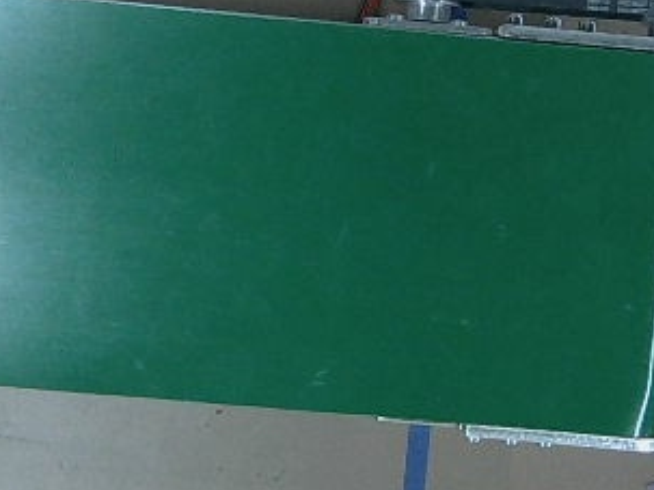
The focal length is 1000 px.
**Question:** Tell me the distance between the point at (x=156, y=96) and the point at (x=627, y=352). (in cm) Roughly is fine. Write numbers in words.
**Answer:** twenty-one centimetres

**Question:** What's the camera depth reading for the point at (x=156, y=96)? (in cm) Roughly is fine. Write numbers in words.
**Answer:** thirty-eight centimetres

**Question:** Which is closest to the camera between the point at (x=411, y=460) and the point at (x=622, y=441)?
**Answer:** the point at (x=622, y=441)

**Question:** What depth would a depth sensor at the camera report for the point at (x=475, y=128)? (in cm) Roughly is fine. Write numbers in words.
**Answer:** thirty-eight centimetres

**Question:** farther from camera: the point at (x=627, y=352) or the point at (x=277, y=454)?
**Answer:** the point at (x=277, y=454)

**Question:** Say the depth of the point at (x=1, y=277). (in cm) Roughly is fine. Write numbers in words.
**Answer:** forty centimetres

